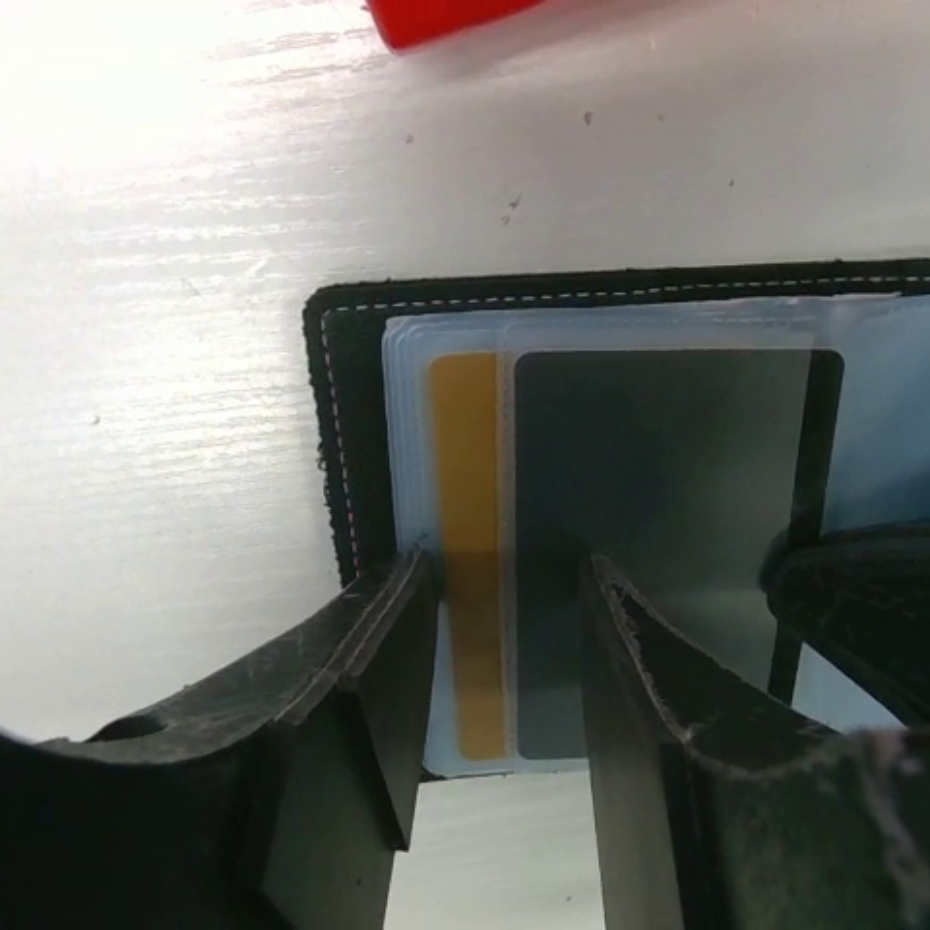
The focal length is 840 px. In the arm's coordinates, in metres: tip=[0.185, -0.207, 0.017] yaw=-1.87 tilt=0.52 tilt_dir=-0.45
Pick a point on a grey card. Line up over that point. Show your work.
Grey card: pixel (663, 475)
Where the gripper would land: (501, 560)
Offset right in the image ≈ 0.029 m
Offset up in the image ≈ 0.015 m
Image right, in the arm's axes = (cos(yaw), sin(yaw)) = (cos(-1.87), sin(-1.87)) = (-0.295, -0.956)
Image up, in the arm's axes = (-sin(yaw), cos(yaw)) = (0.956, -0.295)
Move = offset right × image right + offset up × image up = 0.029 × (-0.295, -0.956) + 0.015 × (0.956, -0.295) = (0.006, -0.032) m
Goal = tip + move = (0.185, -0.207) + (0.006, -0.032) = (0.191, -0.239) m
Distance to move = √(0.006² + (-0.032)²) = 0.033 m
Lined up before the move (within 0.02 m)? 0.033 ≥ 0.02, so no
